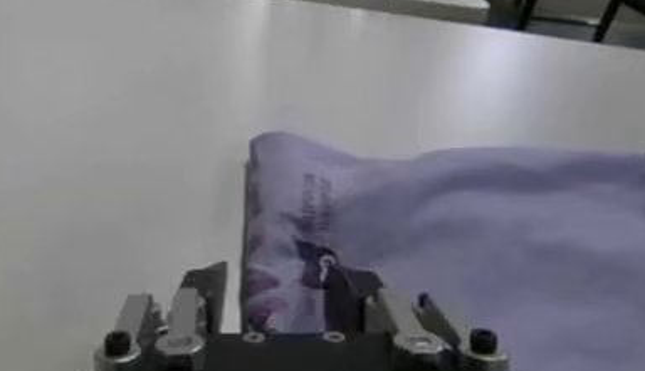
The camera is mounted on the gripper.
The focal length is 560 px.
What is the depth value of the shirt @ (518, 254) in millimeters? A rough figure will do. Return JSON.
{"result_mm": 265}
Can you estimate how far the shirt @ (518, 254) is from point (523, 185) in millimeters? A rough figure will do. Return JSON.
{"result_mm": 52}
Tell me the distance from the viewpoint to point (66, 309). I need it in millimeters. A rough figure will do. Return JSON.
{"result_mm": 203}
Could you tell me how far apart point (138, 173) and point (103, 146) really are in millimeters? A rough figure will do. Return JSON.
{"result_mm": 31}
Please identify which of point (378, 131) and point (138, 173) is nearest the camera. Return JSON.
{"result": "point (138, 173)"}
